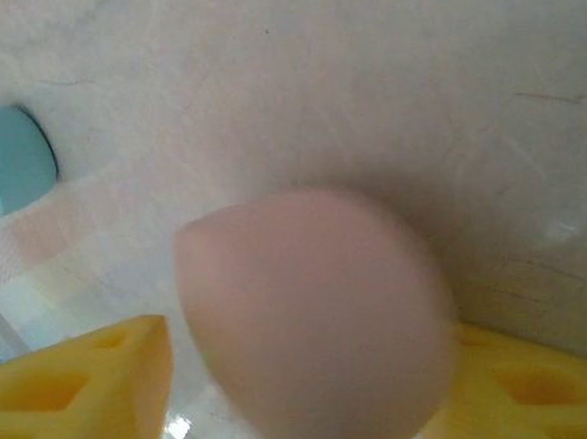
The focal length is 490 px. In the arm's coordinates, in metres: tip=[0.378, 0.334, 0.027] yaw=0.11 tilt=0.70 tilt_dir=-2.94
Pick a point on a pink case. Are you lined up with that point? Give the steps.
Pink case: pixel (312, 316)
Spot straight below the gripper: (338, 291)
Offset right in the image ≈ 0.013 m (as if seen from straight overhead; perspective puts the point's pixel left of the landing spot)
Offset up in the image ≈ 0.025 m (as if seen from straight overhead; perspective puts the point's pixel below the landing spot)
Image right, in the arm's axes = (cos(yaw), sin(yaw)) = (cos(0.11), sin(0.11)) = (0.994, 0.110)
Image up, in the arm's axes = (-sin(yaw), cos(yaw)) = (-0.110, 0.994)
Move = offset right × image right + offset up × image up = 0.013 × (0.994, 0.110) + 0.025 × (-0.110, 0.994) = (0.010, 0.026) m
New position = tip + move = (0.378, 0.334) + (0.010, 0.026) = (0.388, 0.360) m
Distance to move = √(0.010² + 0.026²) = 0.028 m
Lined up (within 0.02 m)? 0.028 ≥ 0.02, so no
